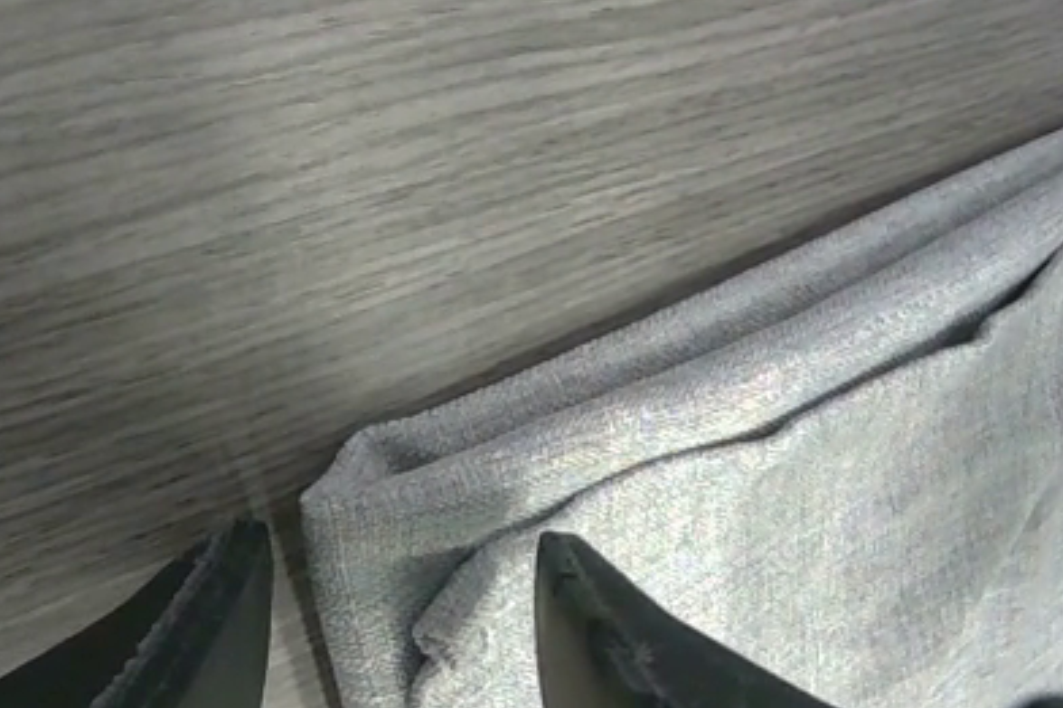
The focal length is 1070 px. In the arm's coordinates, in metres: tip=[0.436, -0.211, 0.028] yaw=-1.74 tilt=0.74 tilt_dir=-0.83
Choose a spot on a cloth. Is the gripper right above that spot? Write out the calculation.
Cloth: at (890, 462)
Where the gripper would land: (385, 537)
Offset right in the picture ≈ 0.121 m
Offset up in the picture ≈ -0.013 m (as if seen from straight overhead; perspective puts the point's pixel above the landing spot)
Picture right, in the arm's axes = (cos(yaw), sin(yaw)) = (cos(-1.74), sin(-1.74)) = (-0.168, -0.986)
Picture up, in the arm's axes = (-sin(yaw), cos(yaw)) = (0.986, -0.168)
Move = offset right × picture right + offset up × picture up = 0.121 × (-0.168, -0.986) + (-0.013) × (0.986, -0.168) = (-0.033, -0.117) m
New position = tip + move = (0.436, -0.211) + (-0.033, -0.117) = (0.403, -0.328) m
Distance to move = √((-0.033)² + (-0.117)²) = 0.122 m
Lined up (within 0.02 m)? 0.122 ≥ 0.02, so no
